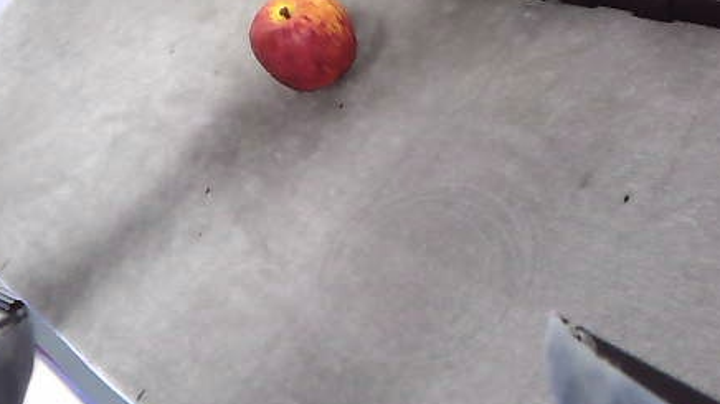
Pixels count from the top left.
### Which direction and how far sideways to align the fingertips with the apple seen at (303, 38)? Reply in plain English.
Approximately 0.002m left.

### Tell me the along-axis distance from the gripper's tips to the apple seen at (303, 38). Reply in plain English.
Looks like 0.403m.

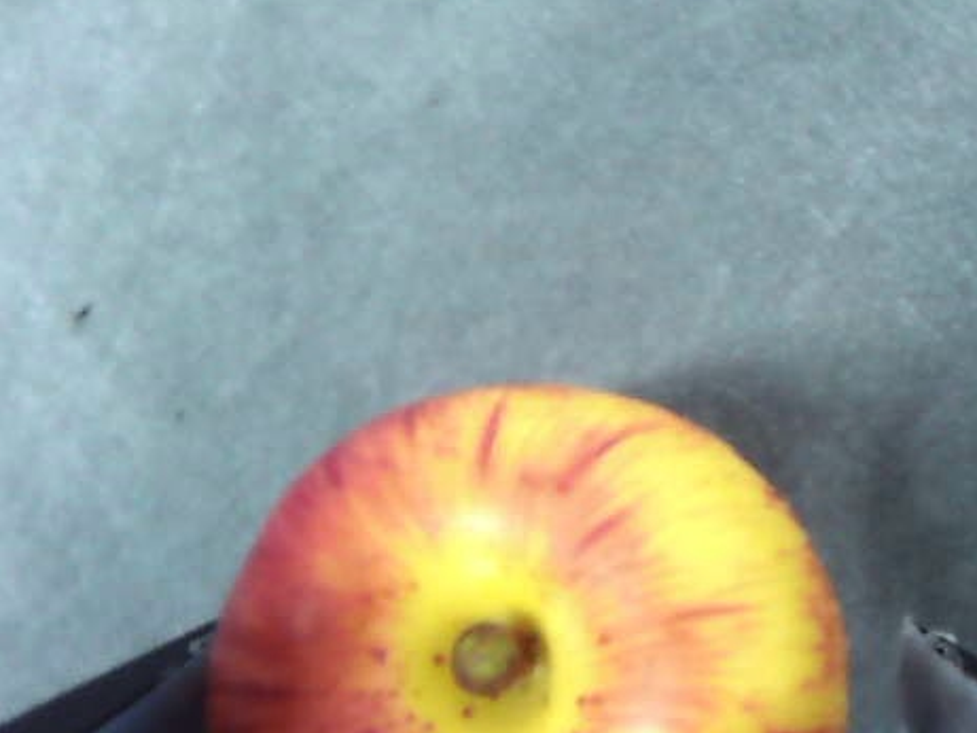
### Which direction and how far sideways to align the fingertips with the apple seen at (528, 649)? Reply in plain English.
Approximately 0.006m left.

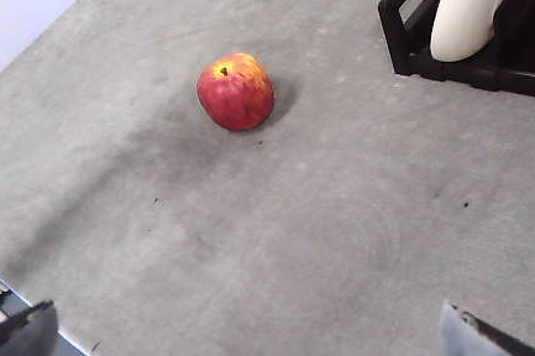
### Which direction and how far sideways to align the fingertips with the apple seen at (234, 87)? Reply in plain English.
Approximately 0.025m left.

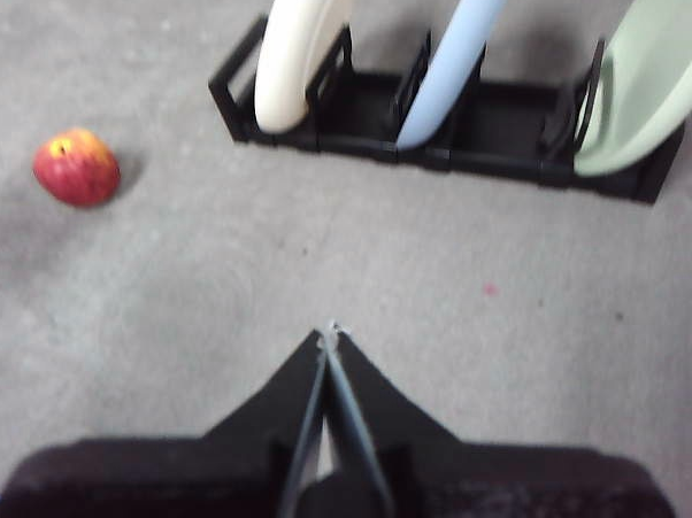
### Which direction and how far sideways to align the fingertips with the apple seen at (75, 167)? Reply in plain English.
Approximately 0.244m left.

